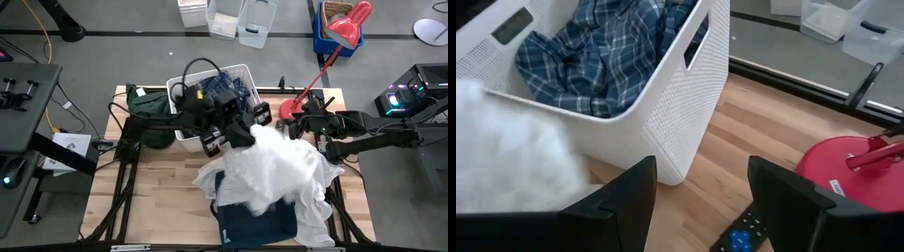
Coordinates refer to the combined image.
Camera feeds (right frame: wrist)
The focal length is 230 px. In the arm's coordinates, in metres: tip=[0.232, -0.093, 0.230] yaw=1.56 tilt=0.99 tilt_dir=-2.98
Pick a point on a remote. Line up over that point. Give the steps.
Remote: pixel (740, 237)
Spot straight below the gripper: (736, 238)
Offset right in the image ≈ 0.006 m
Offset up in the image ≈ 0.001 m
Image right, in the arm's axes = (cos(yaw), sin(yaw)) = (cos(1.56), sin(1.56)) = (0.011, 1.000)
Image up, in the arm's axes = (-sin(yaw), cos(yaw)) = (-1.000, 0.011)
Move = offset right × image right + offset up × image up = 0.006 × (0.011, 1.000) + 0.001 × (-1.000, 0.011) = (-0.001, 0.006) m
New position = tip + move = (0.232, -0.093) + (-0.001, 0.006) = (0.231, -0.087) m
Length of the move = √((-0.001)² + 0.006²) = 0.006 m
Already lined up (within 0.02 m)? 0.006 < 0.02, so yes
